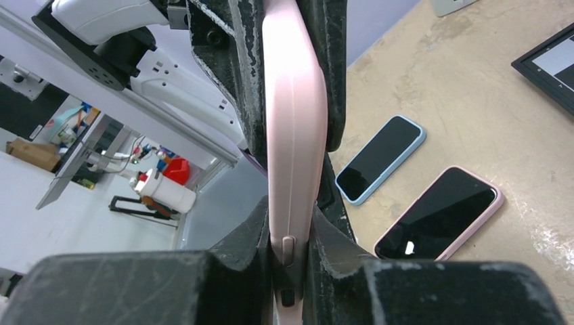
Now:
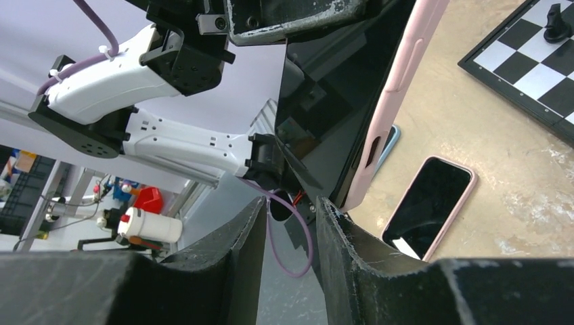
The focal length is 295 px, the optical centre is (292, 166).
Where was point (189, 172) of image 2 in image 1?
[211, 147]
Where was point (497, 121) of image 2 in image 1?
[547, 137]
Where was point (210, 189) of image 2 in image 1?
[228, 169]
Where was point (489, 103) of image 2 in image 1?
[541, 115]
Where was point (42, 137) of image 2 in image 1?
[90, 85]
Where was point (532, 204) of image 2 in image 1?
[569, 245]
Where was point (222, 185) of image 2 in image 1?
[239, 166]
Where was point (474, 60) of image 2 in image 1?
[534, 61]
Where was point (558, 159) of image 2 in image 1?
out of view
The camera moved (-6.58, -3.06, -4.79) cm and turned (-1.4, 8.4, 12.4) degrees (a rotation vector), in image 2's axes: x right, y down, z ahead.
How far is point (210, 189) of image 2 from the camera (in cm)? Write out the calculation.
Same point in image 1: (228, 169)
Lens distortion: small
Without the rotation = (228, 169) rotated by (1.4, -8.4, -12.4) degrees = (183, 181)
Disparity in x = 183 - 210 = -27 px
Pixels from centre = 183 - 292 = -109 px
Depth = (focal length * move right - pixels from centre * move ahead) / disparity = (295 * (-6.58) - (-109) * (-4.79)) / (-27) = (-1941.1 - 522.11) / (-27) = -2463.21 / (-27) = 91.2 cm
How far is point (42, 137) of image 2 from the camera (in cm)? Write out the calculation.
Same point in image 1: (90, 85)
Lens distortion: small
Without the rotation = (90, 85) rotated by (1.4, -8.4, -12.4) degrees = (1, 123)
Disparity in x = 1 - 42 = -41 px
Pixels from centre = 1 - 292 = -291 px
Depth = (focal length * move right - pixels from centre * move ahead) / disparity = (295 * (-6.58) - (-291) * (-4.79)) / (-41) = (-1941.1 - 1393.89) / (-41) = -3334.99 / (-41) = 81.3 cm
